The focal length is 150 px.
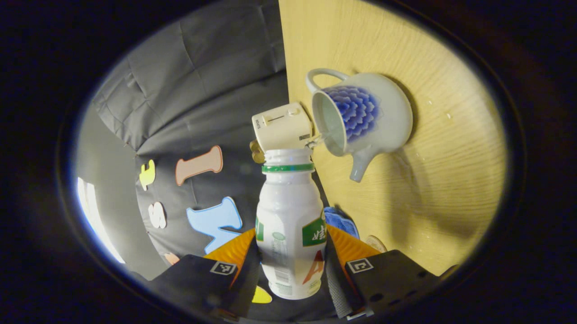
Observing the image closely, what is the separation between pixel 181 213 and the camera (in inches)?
21.63

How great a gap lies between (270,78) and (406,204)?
0.812m

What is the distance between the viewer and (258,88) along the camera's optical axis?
67.1cm

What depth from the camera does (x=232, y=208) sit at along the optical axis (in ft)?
1.839

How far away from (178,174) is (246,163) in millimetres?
425

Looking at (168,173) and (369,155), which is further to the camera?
(168,173)

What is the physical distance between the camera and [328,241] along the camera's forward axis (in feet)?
0.337

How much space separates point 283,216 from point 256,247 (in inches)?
1.83

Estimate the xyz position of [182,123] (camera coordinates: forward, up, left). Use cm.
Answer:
(67.8, 29.3, 67.6)

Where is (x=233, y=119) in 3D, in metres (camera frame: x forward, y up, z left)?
(0.687, 0.272, 0.303)

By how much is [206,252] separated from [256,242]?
0.688m

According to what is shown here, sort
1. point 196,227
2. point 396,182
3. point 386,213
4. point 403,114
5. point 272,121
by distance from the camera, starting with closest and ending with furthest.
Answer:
point 403,114, point 396,182, point 386,213, point 272,121, point 196,227

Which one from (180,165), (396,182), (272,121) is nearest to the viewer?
(396,182)

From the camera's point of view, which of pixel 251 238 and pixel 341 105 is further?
pixel 251 238

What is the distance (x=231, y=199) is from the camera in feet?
1.877

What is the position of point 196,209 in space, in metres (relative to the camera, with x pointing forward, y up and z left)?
(0.559, -0.246, 0.457)

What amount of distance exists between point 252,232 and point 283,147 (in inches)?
13.39

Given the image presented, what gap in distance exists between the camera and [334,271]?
6.1cm

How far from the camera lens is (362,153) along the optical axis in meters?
0.107

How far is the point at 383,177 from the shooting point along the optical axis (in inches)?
6.87

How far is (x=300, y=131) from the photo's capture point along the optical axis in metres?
0.402

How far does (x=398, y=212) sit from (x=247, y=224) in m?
0.556
